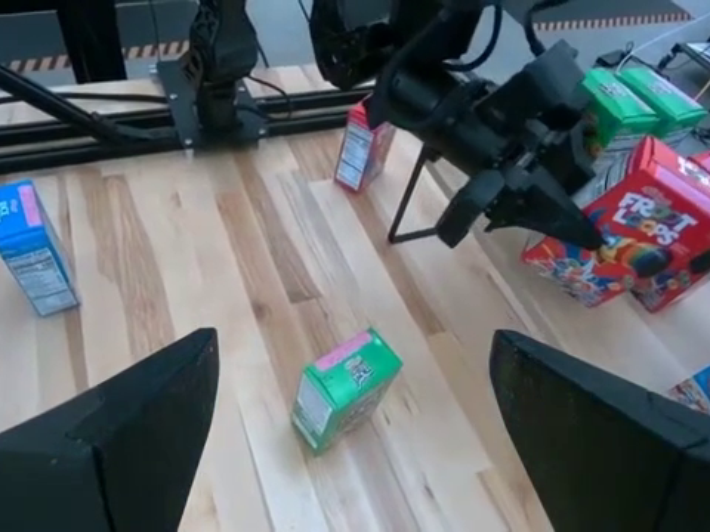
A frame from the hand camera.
Decreasing the gripper's distance from the red box @ x=657, y=206 requires a lateral move to the right.
Centring the blue box @ x=27, y=243 horizontally in the photo means moving it to the right.
With respect to the red box @ x=657, y=206, the green cereal box @ x=345, y=382 is positioned to the left in the frame.
